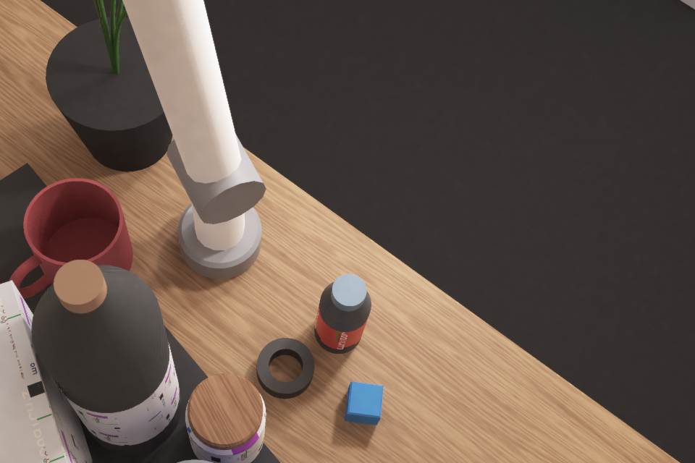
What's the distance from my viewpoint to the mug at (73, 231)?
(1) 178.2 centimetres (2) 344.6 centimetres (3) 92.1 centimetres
3
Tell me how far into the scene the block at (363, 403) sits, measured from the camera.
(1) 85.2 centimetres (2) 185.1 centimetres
1
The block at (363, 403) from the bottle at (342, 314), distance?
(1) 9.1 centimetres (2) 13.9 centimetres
1
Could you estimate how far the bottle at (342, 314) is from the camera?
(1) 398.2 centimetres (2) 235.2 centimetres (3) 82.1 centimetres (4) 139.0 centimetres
3
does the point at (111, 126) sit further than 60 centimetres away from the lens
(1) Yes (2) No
1
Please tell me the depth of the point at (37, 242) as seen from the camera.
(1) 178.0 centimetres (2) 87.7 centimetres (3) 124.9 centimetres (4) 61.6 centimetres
2
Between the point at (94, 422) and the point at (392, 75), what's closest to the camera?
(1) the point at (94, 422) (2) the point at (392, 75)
1
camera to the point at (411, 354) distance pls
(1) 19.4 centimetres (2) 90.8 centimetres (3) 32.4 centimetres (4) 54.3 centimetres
2
